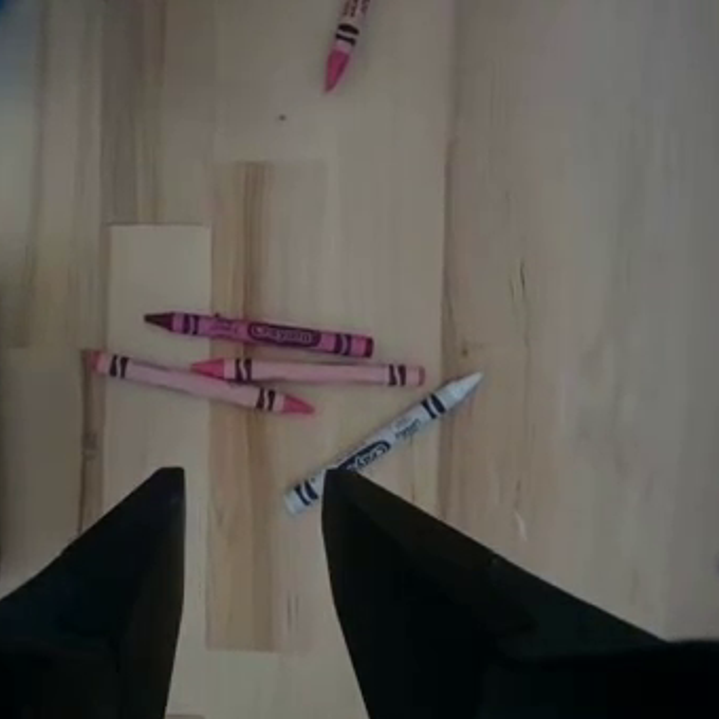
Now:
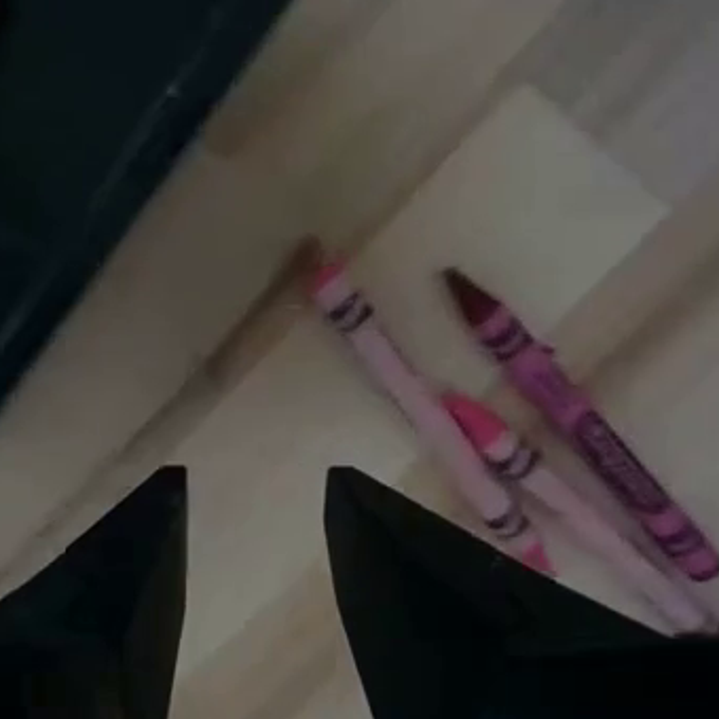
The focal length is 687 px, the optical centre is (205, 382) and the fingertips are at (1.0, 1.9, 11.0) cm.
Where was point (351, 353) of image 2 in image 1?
[135, 382]
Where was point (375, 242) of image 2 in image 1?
[109, 330]
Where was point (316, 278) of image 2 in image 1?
[93, 363]
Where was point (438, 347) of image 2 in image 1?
[170, 350]
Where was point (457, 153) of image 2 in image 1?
[110, 270]
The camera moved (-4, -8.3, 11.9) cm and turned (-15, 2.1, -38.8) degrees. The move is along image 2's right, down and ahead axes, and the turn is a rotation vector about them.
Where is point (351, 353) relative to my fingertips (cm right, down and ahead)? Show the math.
Match in image 1: (135, 382)
Lens distortion: small
With the camera's turn undone = (135, 382) rotated by (15, -2.1, 38.8) degrees = (185, 156)
Disparity in y = 156 − 353 = -197 px
Pixels from centre = 156 − 382 = -226 px
Depth = (focal length × move down − pixels from centre × move ahead) / disparity = (687 × (-8.3) − (-226) × 11.9) / (-197) = (-5702.1 − (-2689.4)) / (-197) = -3012.7 / (-197) = 15.3 cm
Right of the camera = (x − centre x) × depth / focal length = (351 − 205) × 15.3 / 687 = 3.3 cm
Down from the camera = (y − centre y) × depth / focal length = (353 − 382) × 15.3 / 687 = -0.6 cm
From the fingertips = (right, down, depth) − fingertips = (3.3, -0.6, 15.3) − (1.0, 1.9, 11.0) = (2.3, -2.5, 4.3) cm
Is that point where the fingertips would close? no
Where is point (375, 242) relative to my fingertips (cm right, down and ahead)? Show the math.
Match in image 1: (109, 330)
Lens distortion: small
With the camera's turn undone = (109, 330) rotated by (15, -2.1, 38.8) degrees = (197, 92)
Disparity in x = 197 − 375 = -178 px
Pixels from centre = 197 − 205 = -8 px
Depth = (focal length × move right − pixels from centre × move ahead) / disparity = (687 × (-4) − (-8) × 11.9) / (-178) = (-2748 − (-95.2)) / (-178) = -2652.8 / (-178) = 14.9 cm
Right of the camera = (x − centre x) × depth / focal length = (375 − 205) × 14.9 / 687 = 3.7 cm
Down from the camera = (y − centre y) × depth / focal length = (242 − 382) × 14.9 / 687 = -3.0 cm
From the fingertips = (right, down, depth) − fingertips = (3.7, -3.0, 14.9) − (1.0, 1.9, 11.0) = (2.7, -4.9, 3.9) cm
Is that point where the fingertips would close? no
